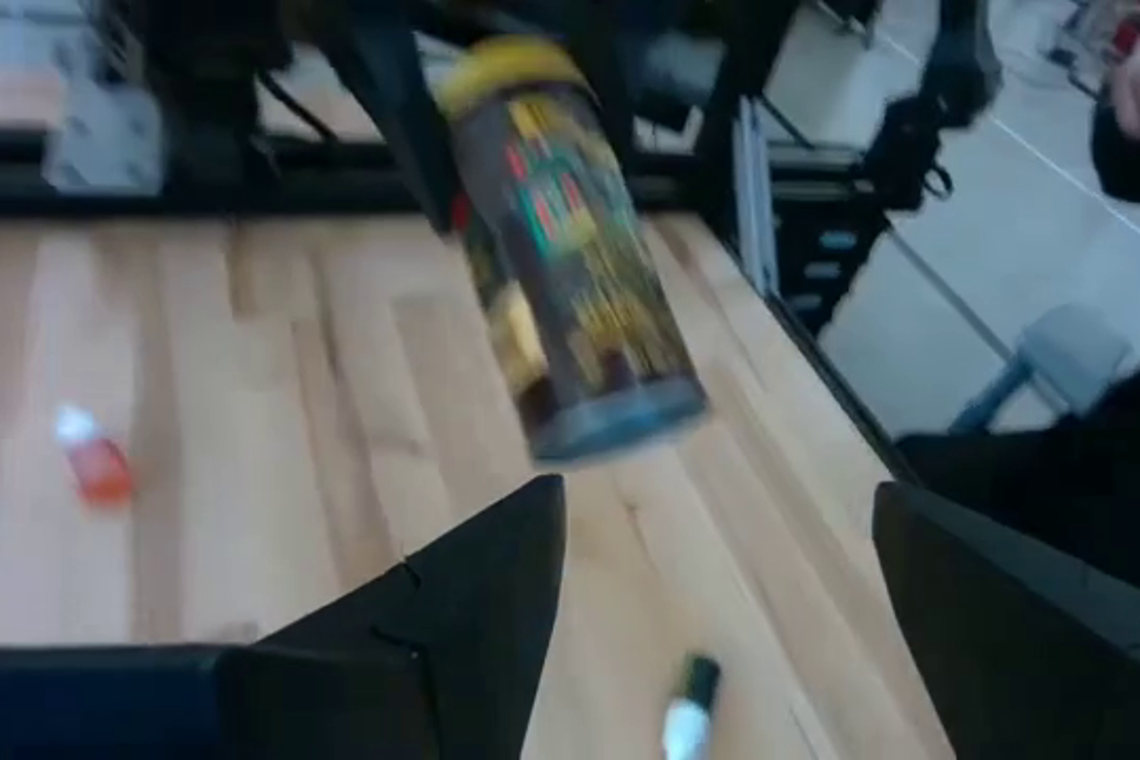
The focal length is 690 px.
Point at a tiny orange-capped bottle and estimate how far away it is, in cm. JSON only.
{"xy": [98, 461], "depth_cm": 28.9}
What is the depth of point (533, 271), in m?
0.166
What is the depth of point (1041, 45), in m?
4.362
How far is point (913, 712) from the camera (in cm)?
33.5
